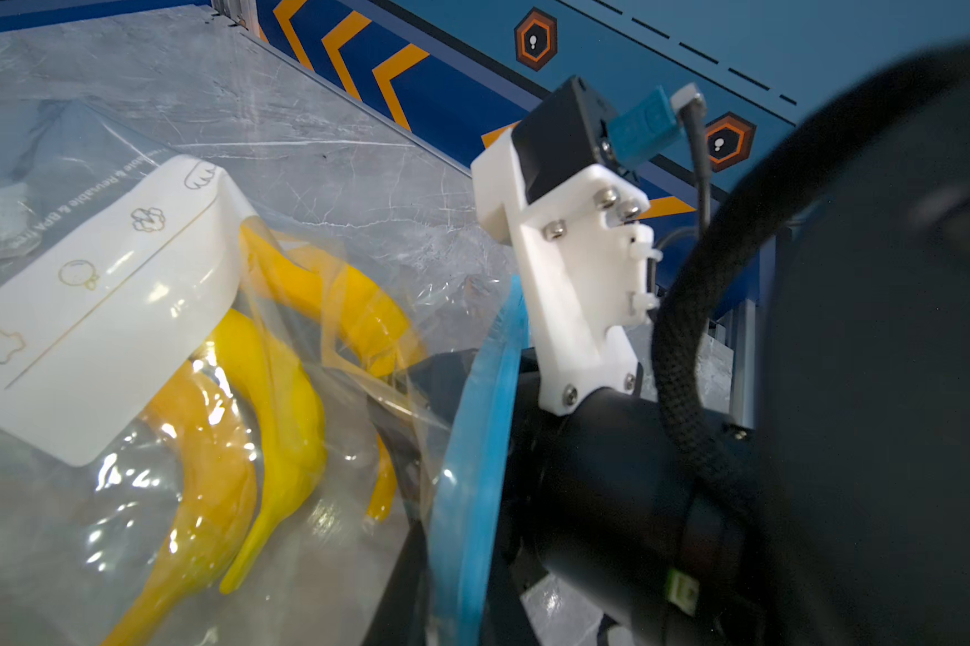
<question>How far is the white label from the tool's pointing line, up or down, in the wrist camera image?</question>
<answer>0.9 cm up</answer>
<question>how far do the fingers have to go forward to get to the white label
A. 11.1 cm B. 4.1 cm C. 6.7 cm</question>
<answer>C</answer>
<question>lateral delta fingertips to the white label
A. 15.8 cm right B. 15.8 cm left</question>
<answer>B</answer>
